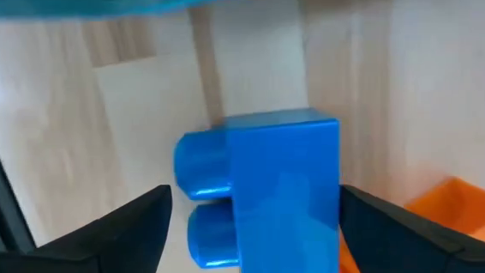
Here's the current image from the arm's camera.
Taken left-right from the claw, the orange block @ (457, 208) is located 85 millimeters right.
The straight-line distance between the gripper tips and the blue block @ (281, 200) is 13 millimeters.
As far as I can tell, the orange block @ (457, 208) is 115 millimeters from the camera.
